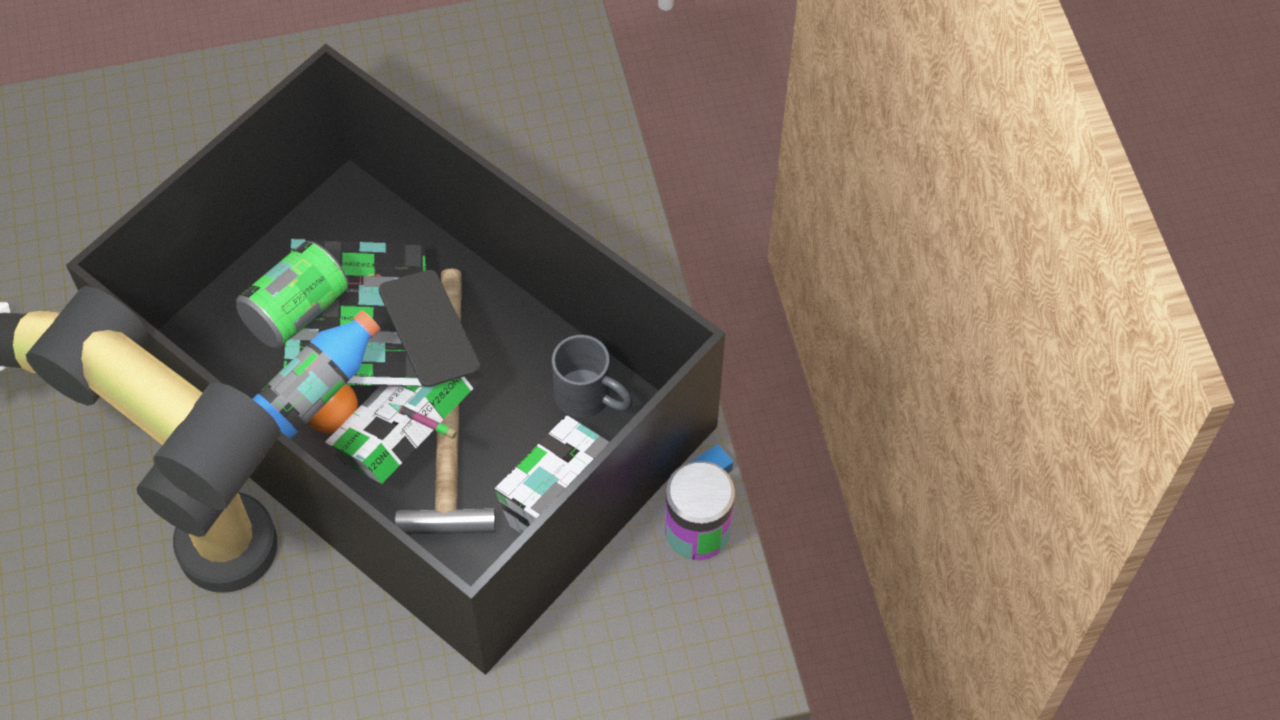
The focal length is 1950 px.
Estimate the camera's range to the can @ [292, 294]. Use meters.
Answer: 2.17
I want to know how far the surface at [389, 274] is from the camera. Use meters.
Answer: 2.29
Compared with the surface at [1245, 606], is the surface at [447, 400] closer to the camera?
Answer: Yes.
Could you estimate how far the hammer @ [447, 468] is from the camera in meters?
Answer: 2.21
